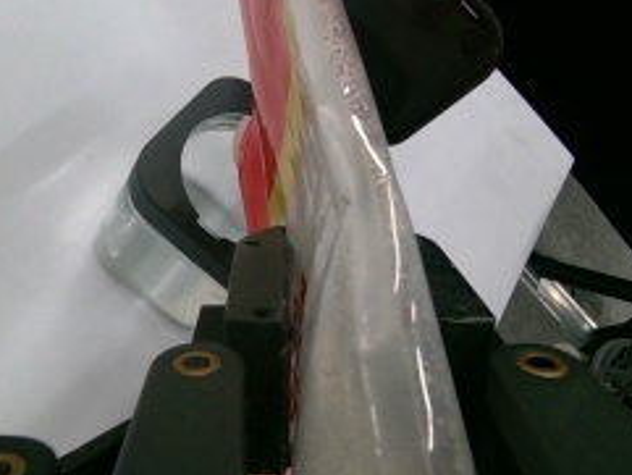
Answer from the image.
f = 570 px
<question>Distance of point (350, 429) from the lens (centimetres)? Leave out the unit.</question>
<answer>7.0</answer>
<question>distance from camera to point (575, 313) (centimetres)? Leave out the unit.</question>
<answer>149.6</answer>
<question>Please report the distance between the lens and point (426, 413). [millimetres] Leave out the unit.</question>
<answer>70</answer>
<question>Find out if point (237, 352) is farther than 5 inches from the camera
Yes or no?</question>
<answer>No</answer>
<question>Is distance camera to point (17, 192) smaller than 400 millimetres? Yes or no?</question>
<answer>Yes</answer>
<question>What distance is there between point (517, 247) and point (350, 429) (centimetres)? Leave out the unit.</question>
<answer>37.2</answer>
